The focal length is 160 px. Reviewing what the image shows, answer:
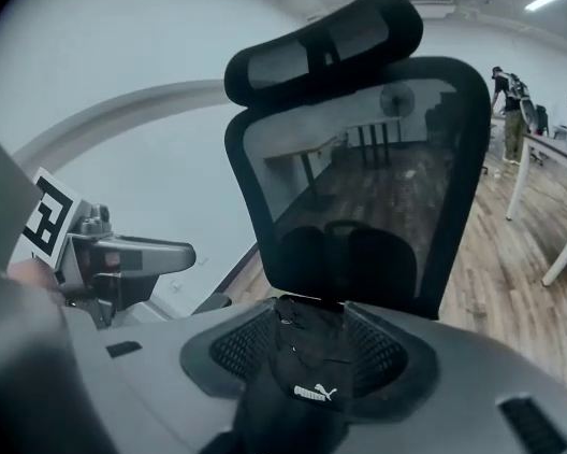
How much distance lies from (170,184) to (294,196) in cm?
96.9

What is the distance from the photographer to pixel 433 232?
0.697 ft

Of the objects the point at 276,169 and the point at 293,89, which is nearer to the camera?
the point at 293,89

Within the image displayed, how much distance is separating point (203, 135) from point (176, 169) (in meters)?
0.333

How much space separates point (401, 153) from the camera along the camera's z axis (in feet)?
0.677

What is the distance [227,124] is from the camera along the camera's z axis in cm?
119.2

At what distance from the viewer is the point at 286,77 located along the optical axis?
0.792 ft

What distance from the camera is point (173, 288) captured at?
956 mm

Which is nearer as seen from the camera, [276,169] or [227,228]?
[276,169]

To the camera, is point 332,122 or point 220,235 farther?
point 220,235

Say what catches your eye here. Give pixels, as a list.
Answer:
- bag (304,378)

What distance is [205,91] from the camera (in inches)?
39.31

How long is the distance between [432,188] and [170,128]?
52.42 inches

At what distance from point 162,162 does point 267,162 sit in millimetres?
927

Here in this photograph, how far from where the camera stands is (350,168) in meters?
0.265

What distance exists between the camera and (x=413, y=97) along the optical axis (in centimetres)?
15.9

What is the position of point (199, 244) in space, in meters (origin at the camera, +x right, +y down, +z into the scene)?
(-0.603, 0.125, 1.110)

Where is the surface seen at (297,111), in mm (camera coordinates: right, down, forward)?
(22, -224, 274)
